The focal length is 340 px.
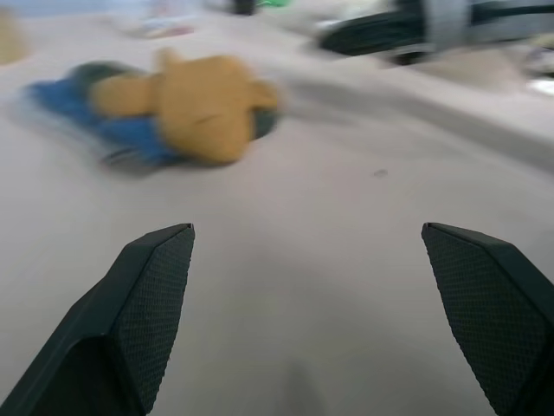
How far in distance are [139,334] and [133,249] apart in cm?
1.9

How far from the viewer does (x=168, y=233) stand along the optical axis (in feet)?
0.288

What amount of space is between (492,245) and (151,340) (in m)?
0.075

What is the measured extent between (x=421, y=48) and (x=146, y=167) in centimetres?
23.6

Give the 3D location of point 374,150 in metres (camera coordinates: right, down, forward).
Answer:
(0.077, -0.048, 0.275)

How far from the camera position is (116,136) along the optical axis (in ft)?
0.741

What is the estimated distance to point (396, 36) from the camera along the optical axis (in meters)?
0.270

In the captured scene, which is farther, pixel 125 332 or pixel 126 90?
pixel 126 90

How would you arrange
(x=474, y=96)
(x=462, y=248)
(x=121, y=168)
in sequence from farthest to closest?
(x=474, y=96) > (x=121, y=168) > (x=462, y=248)

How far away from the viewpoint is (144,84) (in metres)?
0.253

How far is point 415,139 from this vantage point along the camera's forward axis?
293 mm

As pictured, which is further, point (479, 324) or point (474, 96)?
point (474, 96)

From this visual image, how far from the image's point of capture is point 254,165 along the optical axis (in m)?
0.249

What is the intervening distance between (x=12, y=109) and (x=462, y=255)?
14.66 inches

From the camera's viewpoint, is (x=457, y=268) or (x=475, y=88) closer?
(x=457, y=268)

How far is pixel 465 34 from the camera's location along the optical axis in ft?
0.851

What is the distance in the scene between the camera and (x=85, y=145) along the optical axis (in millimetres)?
259

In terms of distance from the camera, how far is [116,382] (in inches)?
2.41

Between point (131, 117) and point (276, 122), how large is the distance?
11.8cm

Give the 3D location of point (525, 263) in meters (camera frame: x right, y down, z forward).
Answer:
(0.050, 0.011, 0.069)

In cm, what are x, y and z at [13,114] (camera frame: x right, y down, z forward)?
(-23.3, -8.4, 29.4)

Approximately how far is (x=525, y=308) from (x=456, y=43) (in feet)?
0.895

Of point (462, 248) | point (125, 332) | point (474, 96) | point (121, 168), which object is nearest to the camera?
point (125, 332)
